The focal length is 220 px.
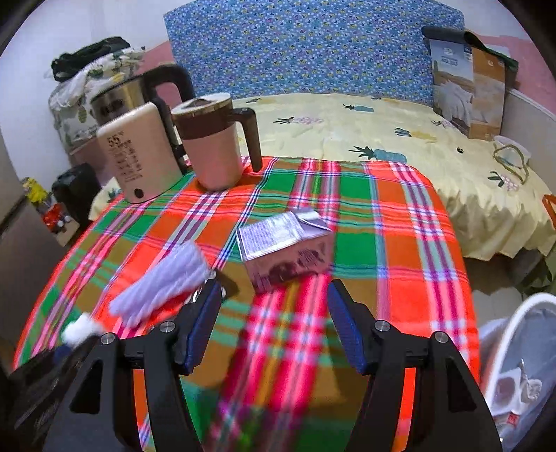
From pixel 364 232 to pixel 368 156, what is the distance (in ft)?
1.254

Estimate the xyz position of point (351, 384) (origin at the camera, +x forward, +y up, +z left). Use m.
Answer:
(0.118, -0.113, -0.054)

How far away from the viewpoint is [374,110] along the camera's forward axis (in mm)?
877

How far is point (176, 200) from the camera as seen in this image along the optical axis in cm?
31.2

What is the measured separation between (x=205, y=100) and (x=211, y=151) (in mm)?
79

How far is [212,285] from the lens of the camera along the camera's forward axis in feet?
0.351

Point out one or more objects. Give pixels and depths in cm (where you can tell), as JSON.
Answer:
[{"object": "carton", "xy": [284, 243], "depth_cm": 15.8}, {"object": "yellow pineapple sheet", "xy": [382, 127], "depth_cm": 69.5}, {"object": "tissue", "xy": [80, 329]}, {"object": "liner", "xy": [522, 366]}, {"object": "foam sleeve", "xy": [162, 281], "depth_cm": 16.8}]

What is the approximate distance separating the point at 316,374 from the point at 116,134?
396 mm

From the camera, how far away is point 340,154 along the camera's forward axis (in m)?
0.534

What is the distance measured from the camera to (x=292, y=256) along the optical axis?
0.552 feet

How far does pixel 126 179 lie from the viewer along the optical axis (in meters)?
0.300

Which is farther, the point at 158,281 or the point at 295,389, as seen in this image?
the point at 158,281

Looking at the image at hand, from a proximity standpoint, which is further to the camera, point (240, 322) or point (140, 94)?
point (140, 94)

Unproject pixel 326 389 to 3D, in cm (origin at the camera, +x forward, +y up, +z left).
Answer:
(11.8, -11.6, -3.6)

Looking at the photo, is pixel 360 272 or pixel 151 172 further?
pixel 151 172

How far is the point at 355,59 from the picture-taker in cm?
90.8

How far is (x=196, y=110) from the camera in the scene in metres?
0.234

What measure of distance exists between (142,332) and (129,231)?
0.573 feet
